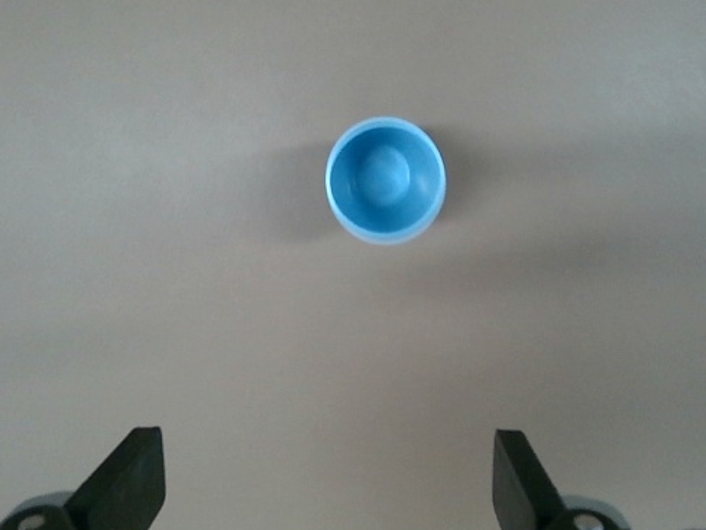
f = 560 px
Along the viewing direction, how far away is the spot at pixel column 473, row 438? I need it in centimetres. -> 50.2 centimetres
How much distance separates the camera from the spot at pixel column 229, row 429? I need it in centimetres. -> 50.3 centimetres
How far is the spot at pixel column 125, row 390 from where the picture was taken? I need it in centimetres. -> 49.7 centimetres
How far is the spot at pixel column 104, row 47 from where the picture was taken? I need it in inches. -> 17.4 inches
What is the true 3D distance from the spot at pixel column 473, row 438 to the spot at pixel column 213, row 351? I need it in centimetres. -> 24.3 centimetres
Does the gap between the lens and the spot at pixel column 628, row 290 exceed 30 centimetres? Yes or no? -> yes
